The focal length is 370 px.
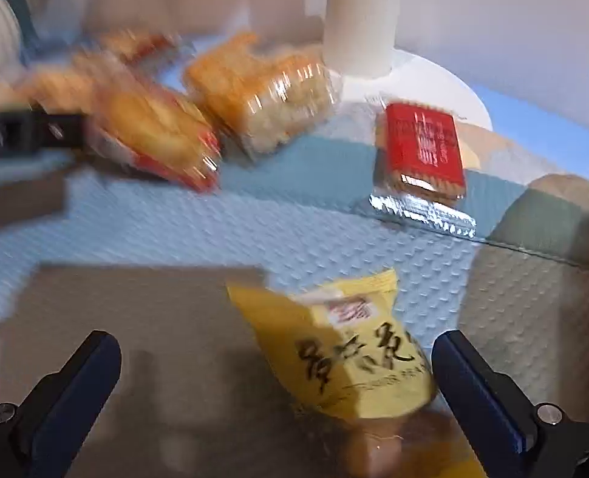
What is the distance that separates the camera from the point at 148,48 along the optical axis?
9.05 inches

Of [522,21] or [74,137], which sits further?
[522,21]

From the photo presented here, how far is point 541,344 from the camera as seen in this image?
4.72 inches

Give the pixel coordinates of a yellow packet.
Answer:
[360,392]

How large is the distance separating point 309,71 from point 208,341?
0.382ft

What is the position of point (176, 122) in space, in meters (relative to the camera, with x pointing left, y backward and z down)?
(0.049, -0.147, -0.049)

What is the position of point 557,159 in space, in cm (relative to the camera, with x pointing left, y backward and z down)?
(-17.9, -20.4, -5.2)

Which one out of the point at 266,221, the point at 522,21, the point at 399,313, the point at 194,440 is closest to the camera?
the point at 194,440

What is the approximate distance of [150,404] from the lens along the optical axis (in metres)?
0.110

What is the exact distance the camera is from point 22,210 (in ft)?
0.516

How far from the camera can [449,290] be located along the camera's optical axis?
135mm

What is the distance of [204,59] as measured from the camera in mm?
173

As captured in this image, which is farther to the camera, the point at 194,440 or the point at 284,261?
the point at 284,261

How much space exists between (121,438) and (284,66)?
15.8 cm

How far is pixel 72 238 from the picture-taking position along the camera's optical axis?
14.8 cm

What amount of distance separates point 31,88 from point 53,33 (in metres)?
0.263

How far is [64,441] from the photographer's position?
64 millimetres

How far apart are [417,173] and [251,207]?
7.0 cm
